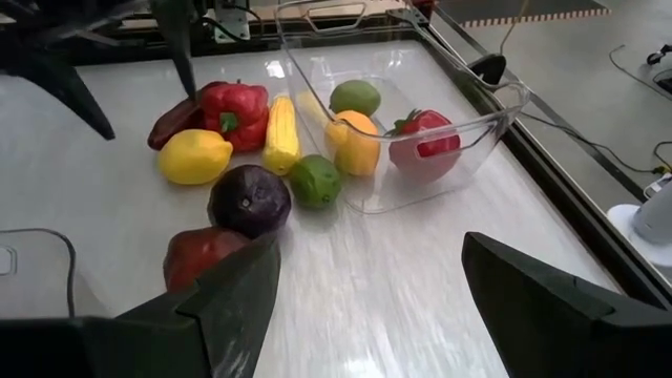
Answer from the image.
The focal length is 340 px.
Q: Seen from the camera, would moving leftward make the gripper's sideways miss of the red tomato-like fruit at x=427, y=146 worse?
A: yes
Q: On which side of the red tomato-like fruit at x=427, y=146, right or left as the camera sees it, should a brace go so it doesn't tip when the gripper pushes it sideways?
A: right
